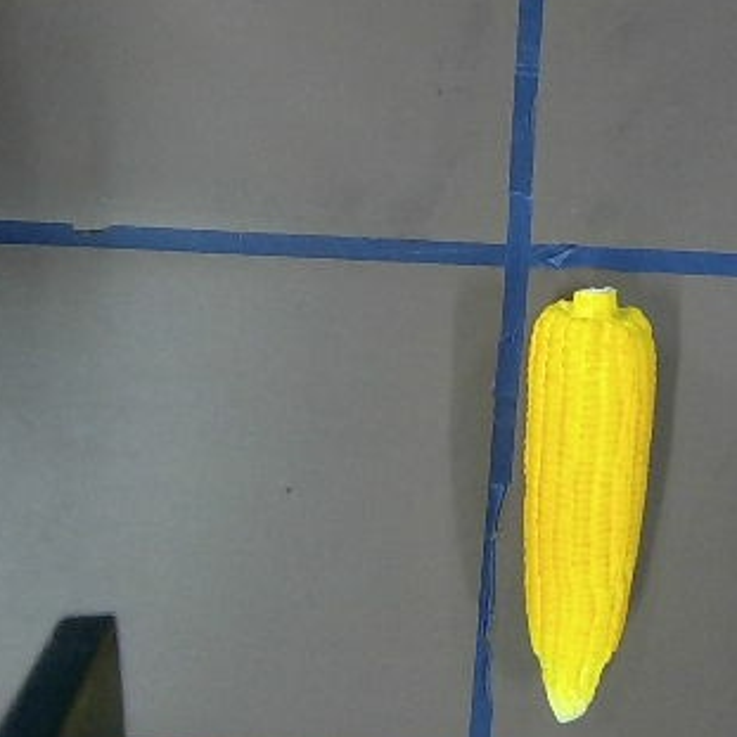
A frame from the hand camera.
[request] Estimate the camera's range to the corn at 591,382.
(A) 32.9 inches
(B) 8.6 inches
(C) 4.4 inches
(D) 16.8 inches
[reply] D
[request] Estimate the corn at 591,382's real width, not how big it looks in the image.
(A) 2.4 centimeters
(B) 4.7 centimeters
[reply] B
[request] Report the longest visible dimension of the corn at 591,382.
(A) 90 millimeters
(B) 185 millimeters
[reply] B
